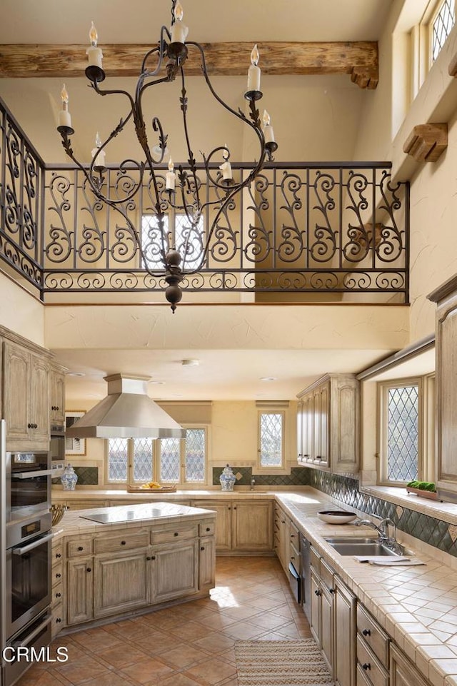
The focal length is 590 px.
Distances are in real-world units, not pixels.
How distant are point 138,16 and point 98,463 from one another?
6693mm

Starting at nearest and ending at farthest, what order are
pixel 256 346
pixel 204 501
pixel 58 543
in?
1. pixel 256 346
2. pixel 58 543
3. pixel 204 501

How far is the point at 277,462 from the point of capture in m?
9.63

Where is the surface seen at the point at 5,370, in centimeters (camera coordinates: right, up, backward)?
(-135, -16, -356)

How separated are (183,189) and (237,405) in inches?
281

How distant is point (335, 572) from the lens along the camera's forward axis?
157 inches

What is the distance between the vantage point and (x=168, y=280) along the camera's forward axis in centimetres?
276

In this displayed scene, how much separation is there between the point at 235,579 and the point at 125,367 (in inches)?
143

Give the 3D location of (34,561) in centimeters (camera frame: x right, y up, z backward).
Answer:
(-136, -154, -412)

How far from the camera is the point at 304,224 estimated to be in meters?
7.58

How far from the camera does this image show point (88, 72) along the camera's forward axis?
2.14m

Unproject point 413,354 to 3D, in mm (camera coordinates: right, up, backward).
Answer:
(1232, -76, -3900)

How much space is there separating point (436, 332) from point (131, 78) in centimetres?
508

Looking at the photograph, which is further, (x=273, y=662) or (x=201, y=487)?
(x=201, y=487)

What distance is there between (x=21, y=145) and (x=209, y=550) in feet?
15.6

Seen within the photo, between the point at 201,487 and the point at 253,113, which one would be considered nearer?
the point at 253,113

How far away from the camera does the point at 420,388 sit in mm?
4895

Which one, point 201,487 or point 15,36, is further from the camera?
point 201,487

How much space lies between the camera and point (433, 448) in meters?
4.68

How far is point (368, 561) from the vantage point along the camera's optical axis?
3.86 meters

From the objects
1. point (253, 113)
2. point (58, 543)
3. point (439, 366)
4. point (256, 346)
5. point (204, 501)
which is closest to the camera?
point (253, 113)

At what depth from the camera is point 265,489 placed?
952 centimetres

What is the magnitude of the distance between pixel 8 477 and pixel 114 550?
8.14ft
